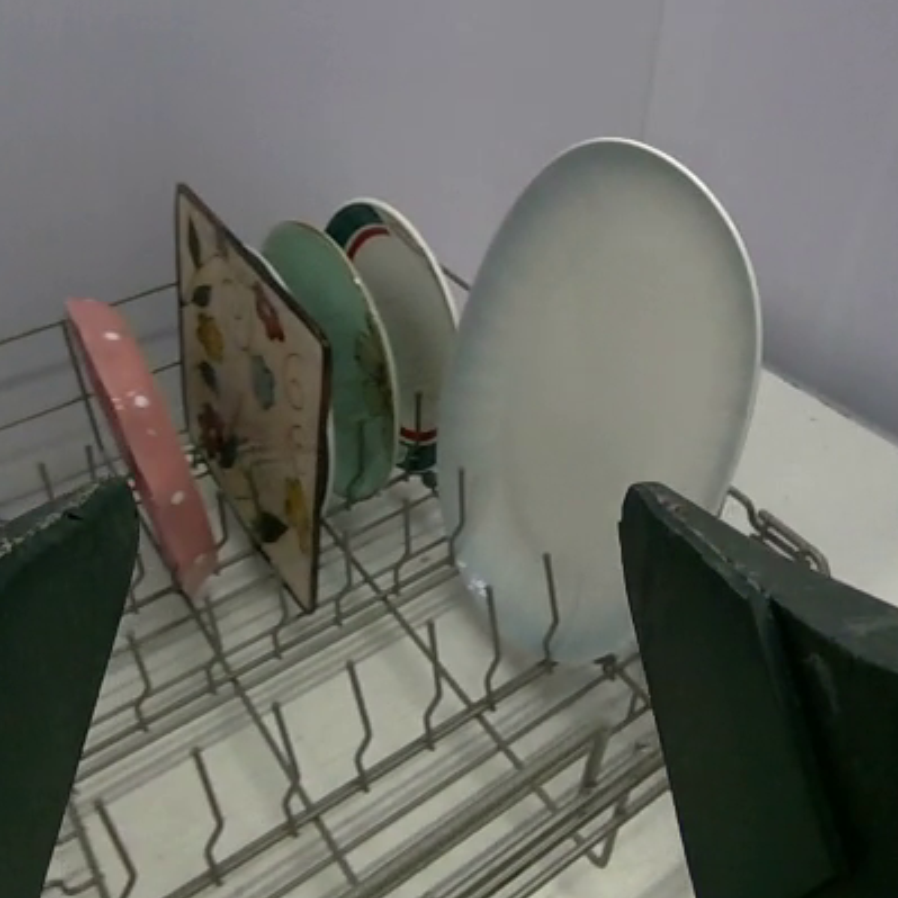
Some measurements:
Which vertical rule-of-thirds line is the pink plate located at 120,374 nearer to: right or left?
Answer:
left
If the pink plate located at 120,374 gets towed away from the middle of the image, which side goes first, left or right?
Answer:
left
